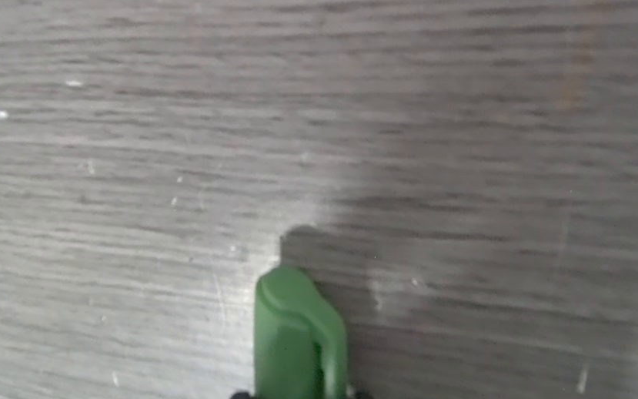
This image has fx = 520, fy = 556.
1. How far back from the lens is the green cap seen at x=293, y=357?
around 3.7 inches
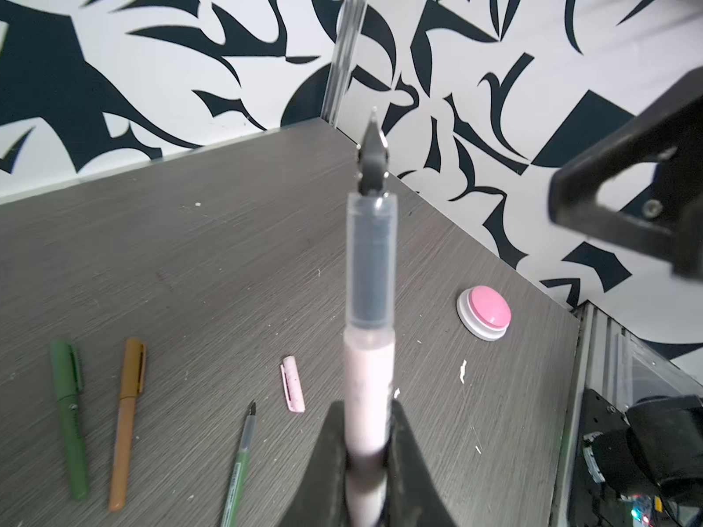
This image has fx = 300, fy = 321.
2. How far back from the lens is the surface at x=490, y=308?
around 18.1 inches
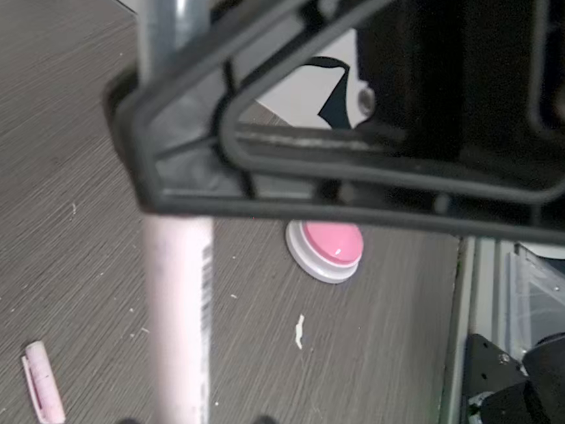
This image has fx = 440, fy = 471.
3. How far back from the lens is the surface at x=114, y=415?
around 12.3 inches
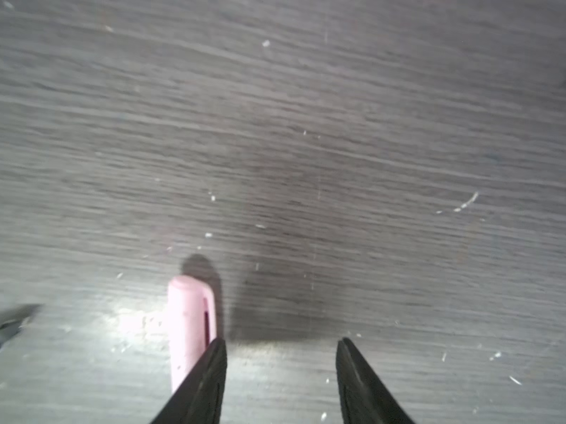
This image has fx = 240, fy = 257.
4. How far back from the lens is the surface at x=537, y=23?
around 3.7 inches
